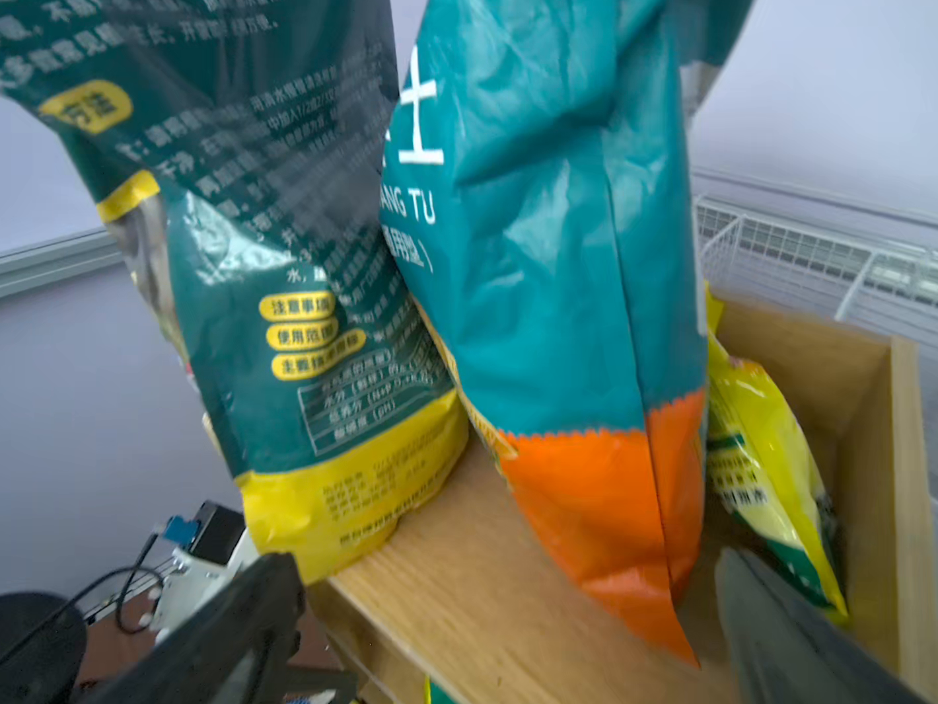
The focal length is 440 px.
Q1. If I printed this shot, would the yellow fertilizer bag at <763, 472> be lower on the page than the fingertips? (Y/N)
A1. N

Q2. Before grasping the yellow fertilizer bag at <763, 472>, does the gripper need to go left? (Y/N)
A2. N

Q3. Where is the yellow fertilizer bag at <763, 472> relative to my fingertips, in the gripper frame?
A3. right: 11.9 cm; down: 5.7 cm; forward: 9.3 cm

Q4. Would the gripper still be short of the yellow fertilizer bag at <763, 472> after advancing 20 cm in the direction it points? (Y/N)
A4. N

